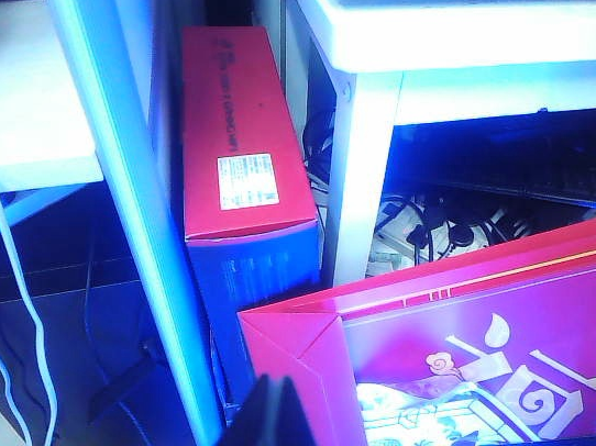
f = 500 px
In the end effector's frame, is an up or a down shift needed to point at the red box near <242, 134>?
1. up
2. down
2

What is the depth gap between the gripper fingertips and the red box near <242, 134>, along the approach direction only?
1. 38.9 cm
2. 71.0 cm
1

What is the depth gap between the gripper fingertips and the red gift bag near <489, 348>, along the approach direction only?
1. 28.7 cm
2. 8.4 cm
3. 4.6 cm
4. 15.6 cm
1

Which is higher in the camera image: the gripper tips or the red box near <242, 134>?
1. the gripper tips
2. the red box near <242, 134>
2

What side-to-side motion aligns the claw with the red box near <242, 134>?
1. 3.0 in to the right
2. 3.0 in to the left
2

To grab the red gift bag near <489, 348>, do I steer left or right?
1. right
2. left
1

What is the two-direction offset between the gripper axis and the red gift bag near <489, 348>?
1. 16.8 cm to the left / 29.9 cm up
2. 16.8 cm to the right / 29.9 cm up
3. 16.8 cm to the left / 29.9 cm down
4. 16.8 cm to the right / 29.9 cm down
4

